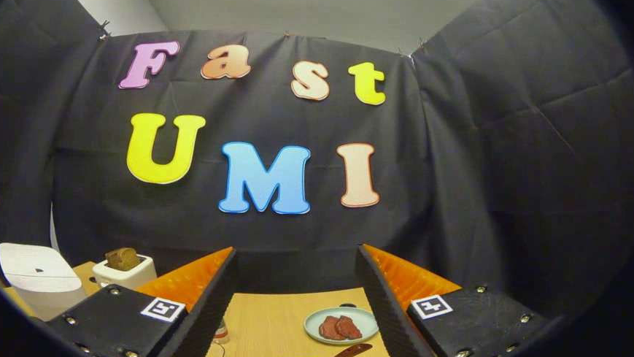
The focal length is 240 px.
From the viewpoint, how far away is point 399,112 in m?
1.068

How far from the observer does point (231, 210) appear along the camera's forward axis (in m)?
0.865

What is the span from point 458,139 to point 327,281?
2.792ft

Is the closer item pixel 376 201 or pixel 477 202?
pixel 477 202

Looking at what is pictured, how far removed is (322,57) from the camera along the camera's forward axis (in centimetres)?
107.1

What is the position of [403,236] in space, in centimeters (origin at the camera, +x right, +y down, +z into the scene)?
(36.8, 28.6, 93.9)

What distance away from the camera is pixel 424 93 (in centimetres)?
108.0

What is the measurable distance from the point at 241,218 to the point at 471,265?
0.914m

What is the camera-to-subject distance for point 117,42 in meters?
0.757

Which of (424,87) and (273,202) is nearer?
(273,202)

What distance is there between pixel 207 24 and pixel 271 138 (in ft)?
7.936

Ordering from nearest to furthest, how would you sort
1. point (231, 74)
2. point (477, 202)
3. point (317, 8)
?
point (477, 202) < point (231, 74) < point (317, 8)

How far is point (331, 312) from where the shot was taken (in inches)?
23.91

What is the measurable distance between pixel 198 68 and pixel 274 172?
0.668 metres

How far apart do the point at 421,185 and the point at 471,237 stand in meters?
0.360

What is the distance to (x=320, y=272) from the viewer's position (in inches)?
34.84

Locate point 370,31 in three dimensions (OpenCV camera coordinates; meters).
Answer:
(0.651, -1.836, 2.115)

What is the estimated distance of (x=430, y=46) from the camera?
3.328ft

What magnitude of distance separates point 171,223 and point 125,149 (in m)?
0.418

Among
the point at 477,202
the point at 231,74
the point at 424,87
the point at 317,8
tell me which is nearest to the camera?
the point at 477,202

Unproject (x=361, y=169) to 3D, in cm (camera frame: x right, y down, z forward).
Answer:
(18.7, -4.2, 98.0)

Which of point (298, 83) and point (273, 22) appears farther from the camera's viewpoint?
point (273, 22)

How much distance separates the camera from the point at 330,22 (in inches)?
81.01
